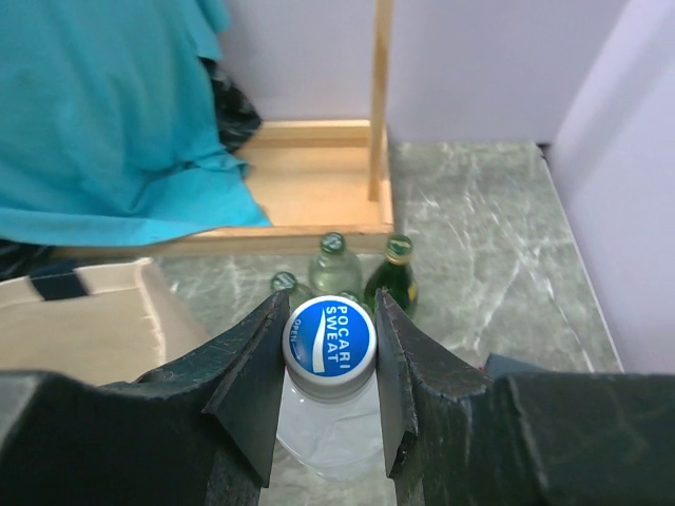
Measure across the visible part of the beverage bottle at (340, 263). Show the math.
Physical span ≈ 5.6 cm
Edge pixels: (310, 263), (360, 263)
Apparent span = 360 − 310 = 50 px
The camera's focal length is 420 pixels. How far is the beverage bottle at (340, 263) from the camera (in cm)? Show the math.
Depth = focal length × physical span / apparent span = 420 × 5.6 / 50 = 47.0 cm
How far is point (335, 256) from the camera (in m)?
0.437
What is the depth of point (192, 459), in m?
0.063
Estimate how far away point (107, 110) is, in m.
0.506
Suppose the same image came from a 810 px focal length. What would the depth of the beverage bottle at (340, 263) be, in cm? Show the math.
Depth = focal length × physical span / apparent span = 810 × 5.6 / 50 = 90.7 cm
